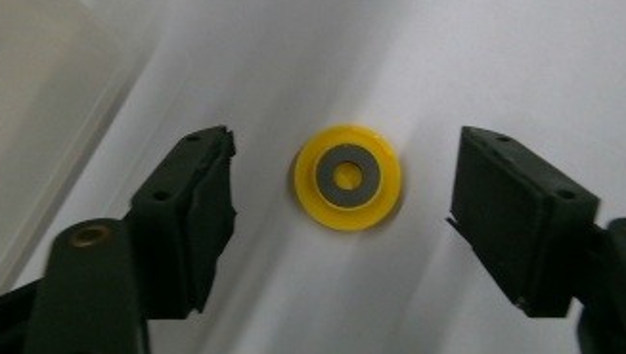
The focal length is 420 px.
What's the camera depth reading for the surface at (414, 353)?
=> 11.7 centimetres
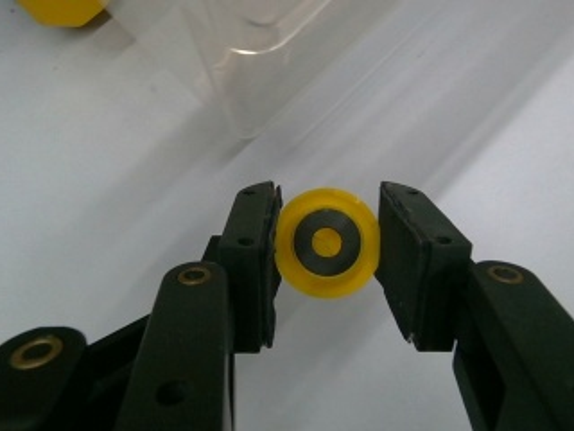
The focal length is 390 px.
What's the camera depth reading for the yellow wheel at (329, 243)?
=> 9.4 centimetres
